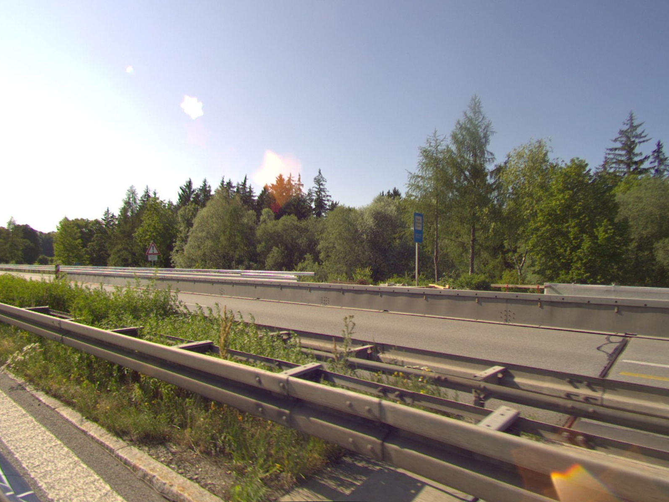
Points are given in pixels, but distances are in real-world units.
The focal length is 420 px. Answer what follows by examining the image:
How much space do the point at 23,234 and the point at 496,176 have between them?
86.5 metres

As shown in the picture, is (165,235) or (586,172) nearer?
(586,172)

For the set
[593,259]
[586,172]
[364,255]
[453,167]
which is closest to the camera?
[593,259]

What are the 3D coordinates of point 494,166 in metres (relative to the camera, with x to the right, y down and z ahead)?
(8.89, -4.55, 23.44)

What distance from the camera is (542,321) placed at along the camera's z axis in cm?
990

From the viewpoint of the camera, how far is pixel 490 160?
24.3 metres

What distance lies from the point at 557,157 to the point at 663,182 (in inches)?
525

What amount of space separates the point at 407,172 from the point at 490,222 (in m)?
5.15

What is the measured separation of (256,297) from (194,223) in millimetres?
50482

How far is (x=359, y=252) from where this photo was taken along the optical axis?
4068cm

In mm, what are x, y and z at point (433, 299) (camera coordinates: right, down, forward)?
(2724, 1302, 11630)

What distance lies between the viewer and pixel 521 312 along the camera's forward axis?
10.2m

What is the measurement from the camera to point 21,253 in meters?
76.8

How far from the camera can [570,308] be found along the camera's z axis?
952 cm

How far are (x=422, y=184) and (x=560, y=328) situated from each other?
45.9 ft

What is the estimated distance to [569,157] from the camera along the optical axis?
58.3 feet

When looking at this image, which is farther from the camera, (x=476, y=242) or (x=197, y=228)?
(x=197, y=228)

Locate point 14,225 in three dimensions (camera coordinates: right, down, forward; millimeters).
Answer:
(-60206, -4600, 76670)

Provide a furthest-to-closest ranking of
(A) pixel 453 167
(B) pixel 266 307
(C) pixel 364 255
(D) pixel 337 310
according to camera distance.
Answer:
1. (C) pixel 364 255
2. (A) pixel 453 167
3. (B) pixel 266 307
4. (D) pixel 337 310

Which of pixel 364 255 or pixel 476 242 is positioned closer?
pixel 476 242

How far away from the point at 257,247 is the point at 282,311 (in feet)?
130

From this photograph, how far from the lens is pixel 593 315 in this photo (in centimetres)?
925

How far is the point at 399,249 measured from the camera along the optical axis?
39.9 m
